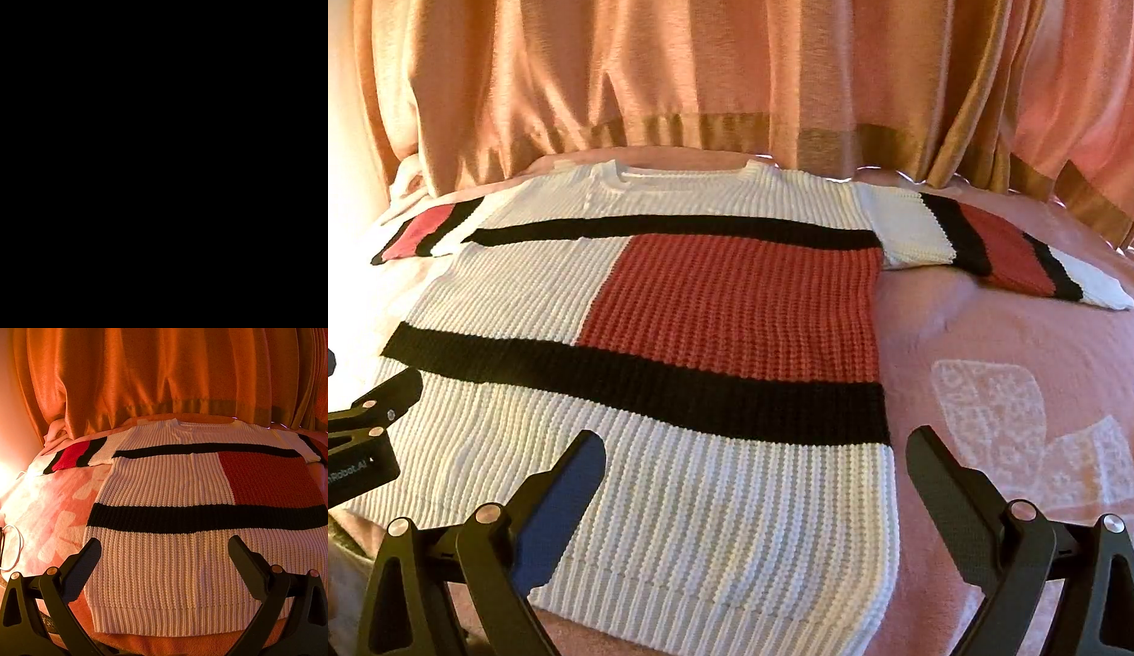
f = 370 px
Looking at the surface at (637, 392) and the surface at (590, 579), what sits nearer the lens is the surface at (590, 579).
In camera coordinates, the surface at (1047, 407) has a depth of 9 inches.
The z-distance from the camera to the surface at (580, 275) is 12 inches.
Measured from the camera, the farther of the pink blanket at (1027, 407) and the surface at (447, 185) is the surface at (447, 185).
